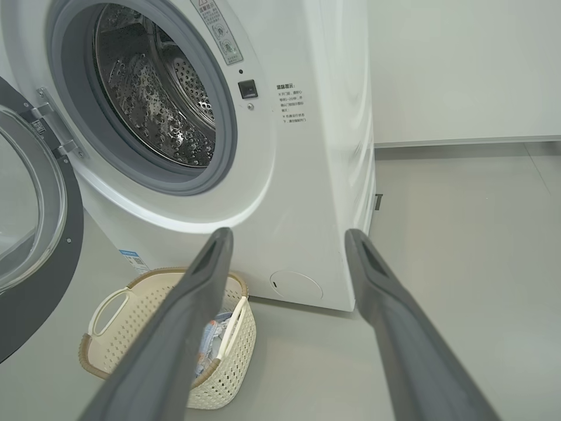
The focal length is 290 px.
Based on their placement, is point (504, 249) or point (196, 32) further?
point (504, 249)

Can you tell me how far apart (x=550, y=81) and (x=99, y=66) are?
1.06 meters

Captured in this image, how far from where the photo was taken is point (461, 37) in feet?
2.39

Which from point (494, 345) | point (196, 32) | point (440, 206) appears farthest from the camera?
point (440, 206)

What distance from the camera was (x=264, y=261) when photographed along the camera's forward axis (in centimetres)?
53.8

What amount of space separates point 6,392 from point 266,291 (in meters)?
0.62

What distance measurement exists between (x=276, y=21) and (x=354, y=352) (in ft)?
1.73

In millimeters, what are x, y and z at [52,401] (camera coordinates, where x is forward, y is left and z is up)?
(557, 463, -390)

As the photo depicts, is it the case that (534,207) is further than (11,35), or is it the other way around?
(534,207)

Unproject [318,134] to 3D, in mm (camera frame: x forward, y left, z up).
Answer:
(345, -44, 91)

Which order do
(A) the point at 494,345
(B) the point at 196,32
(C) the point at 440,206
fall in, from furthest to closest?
(C) the point at 440,206, (A) the point at 494,345, (B) the point at 196,32

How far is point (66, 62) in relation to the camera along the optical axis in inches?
16.28

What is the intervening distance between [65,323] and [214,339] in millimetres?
490

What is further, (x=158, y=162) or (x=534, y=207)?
(x=534, y=207)

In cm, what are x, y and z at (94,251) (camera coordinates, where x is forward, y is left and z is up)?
(95.9, 63.4, -13.9)

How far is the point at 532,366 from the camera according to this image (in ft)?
1.46

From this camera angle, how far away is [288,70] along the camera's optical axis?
1.009ft

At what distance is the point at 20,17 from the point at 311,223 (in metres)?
0.51

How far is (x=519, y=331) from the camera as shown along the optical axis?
1.616 ft

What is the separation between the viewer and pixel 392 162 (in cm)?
102.8

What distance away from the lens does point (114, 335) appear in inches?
21.26

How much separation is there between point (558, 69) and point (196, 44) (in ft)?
2.99

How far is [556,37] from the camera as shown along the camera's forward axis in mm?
672
